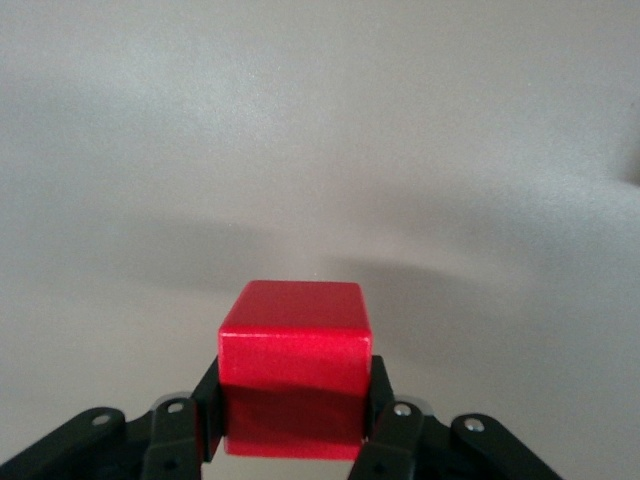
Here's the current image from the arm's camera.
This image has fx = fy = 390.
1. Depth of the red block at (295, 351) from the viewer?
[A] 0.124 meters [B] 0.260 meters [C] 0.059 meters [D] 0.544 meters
A
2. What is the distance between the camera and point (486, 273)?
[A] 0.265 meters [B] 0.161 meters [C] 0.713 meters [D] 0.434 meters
A
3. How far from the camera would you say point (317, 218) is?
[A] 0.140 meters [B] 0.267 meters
B
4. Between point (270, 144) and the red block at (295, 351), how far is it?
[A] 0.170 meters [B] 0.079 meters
A
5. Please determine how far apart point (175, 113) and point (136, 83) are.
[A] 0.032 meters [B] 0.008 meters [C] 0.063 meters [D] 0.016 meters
A
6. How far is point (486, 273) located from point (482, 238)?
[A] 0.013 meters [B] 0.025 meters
B
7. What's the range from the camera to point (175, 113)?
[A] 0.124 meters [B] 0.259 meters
B
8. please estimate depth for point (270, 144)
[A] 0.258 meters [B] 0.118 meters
A
